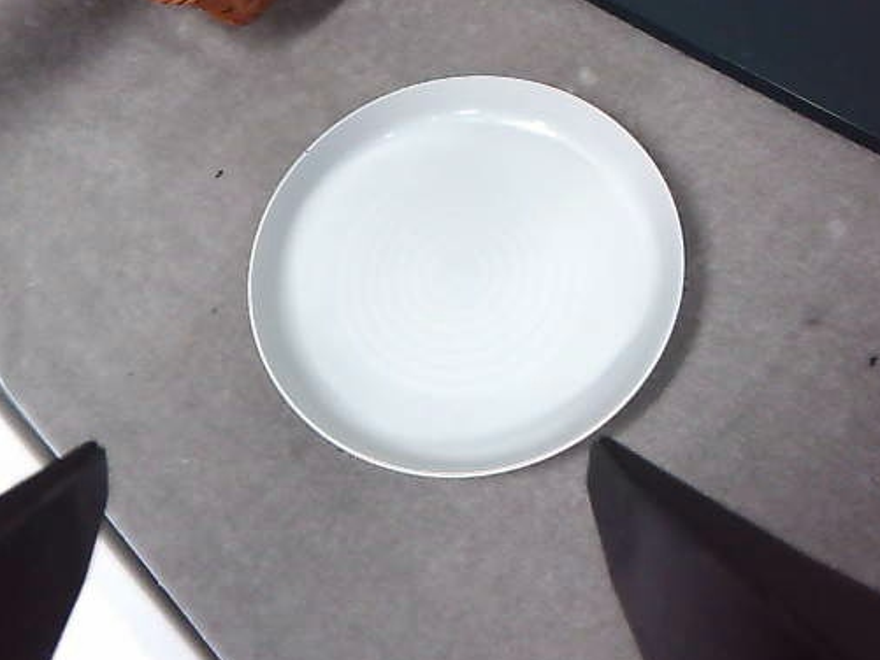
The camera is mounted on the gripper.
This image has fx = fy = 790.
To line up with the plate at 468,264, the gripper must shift right.
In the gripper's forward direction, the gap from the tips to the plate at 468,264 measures twenty-three centimetres.
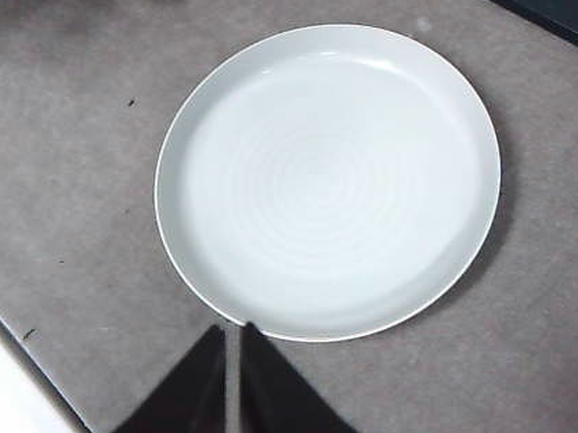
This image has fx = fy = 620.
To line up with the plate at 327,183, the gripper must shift right.
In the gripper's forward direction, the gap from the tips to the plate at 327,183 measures twenty-two centimetres.
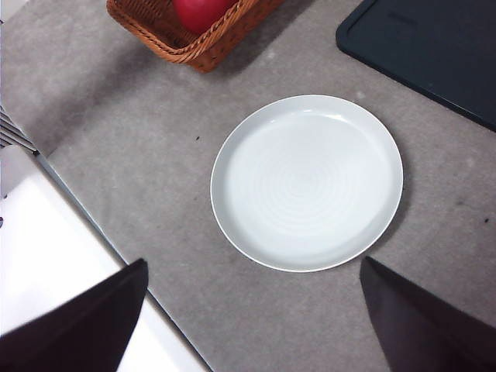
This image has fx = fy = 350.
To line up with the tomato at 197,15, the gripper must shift left.
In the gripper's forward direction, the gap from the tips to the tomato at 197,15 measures thirty-seven centimetres.
